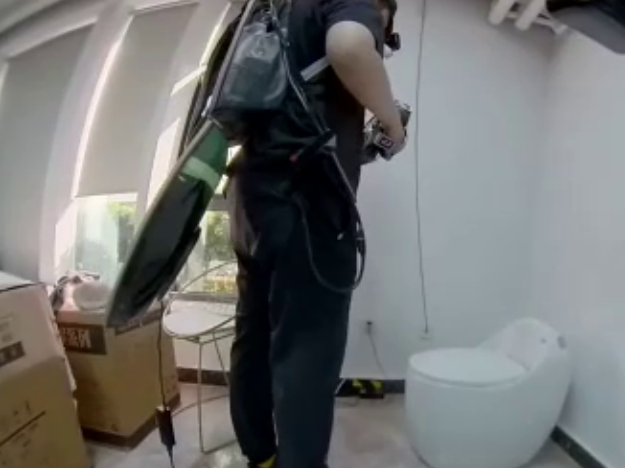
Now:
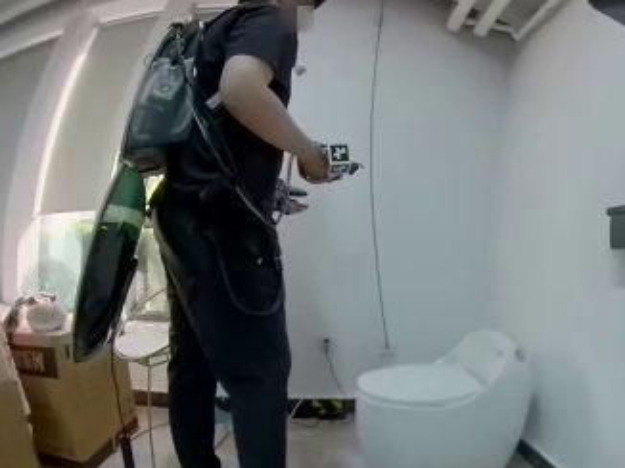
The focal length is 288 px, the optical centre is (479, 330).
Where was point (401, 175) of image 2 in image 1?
[445, 165]
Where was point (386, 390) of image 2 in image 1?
[435, 370]
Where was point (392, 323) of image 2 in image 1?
[432, 308]
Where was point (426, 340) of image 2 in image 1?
[464, 326]
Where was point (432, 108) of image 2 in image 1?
[475, 99]
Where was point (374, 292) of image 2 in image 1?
[417, 278]
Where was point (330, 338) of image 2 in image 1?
[373, 321]
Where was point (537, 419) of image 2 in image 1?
[573, 405]
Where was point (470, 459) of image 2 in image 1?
[509, 440]
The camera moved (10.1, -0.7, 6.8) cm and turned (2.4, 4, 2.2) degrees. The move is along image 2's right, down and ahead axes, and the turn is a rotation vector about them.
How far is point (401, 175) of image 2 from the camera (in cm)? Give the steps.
Match in image 1: (445, 165)
Lens distortion: too large to triangulate
Depth by eye ≈ 152.0 cm
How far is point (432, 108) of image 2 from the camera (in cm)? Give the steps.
Match in image 1: (475, 99)
Lens distortion: too large to triangulate
Depth by eye ≈ 150.7 cm
